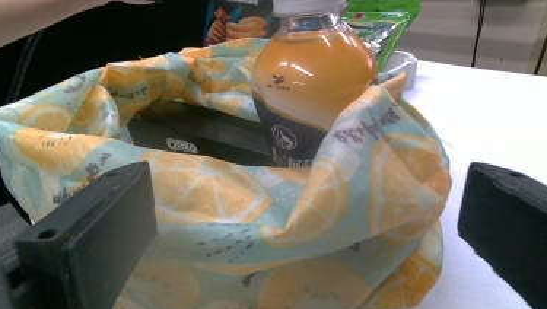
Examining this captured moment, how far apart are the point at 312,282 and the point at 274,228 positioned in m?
0.037

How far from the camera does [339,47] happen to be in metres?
0.131

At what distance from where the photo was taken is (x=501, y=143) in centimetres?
28.6

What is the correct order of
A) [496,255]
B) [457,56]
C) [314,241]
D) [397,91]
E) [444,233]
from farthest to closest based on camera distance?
[457,56], [444,233], [397,91], [314,241], [496,255]

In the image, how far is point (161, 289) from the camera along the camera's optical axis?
4.27 inches

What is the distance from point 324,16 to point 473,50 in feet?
5.010

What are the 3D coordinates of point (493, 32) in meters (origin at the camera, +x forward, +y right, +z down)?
(1.266, 0.897, -0.496)

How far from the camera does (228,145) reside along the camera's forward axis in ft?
0.779

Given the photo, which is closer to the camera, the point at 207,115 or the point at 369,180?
the point at 369,180

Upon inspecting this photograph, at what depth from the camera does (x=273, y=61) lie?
137 millimetres

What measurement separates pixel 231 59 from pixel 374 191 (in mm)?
209

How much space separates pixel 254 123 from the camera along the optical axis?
0.254 m

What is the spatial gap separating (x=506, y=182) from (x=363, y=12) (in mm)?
455

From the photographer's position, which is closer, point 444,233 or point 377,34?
point 444,233

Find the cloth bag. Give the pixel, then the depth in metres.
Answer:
(209,210), 0.116 metres

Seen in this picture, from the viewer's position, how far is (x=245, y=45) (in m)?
0.271

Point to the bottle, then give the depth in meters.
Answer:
[311,86], 0.130 meters

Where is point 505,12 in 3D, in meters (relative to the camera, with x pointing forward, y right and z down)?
(1.210, 0.904, -0.554)

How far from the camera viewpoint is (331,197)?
10.0 centimetres
